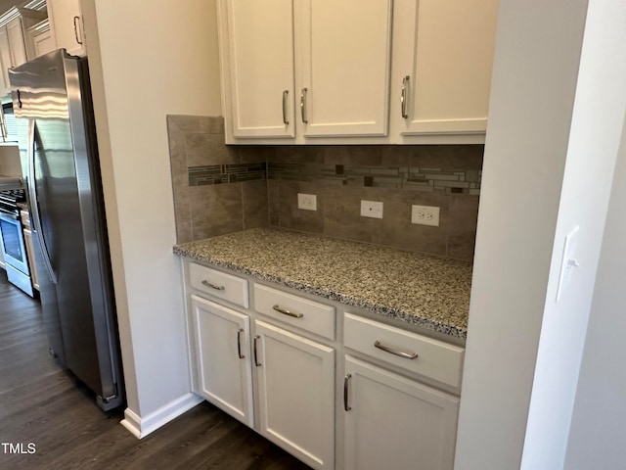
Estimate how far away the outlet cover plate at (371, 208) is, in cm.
196.0
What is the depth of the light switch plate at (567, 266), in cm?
84.8
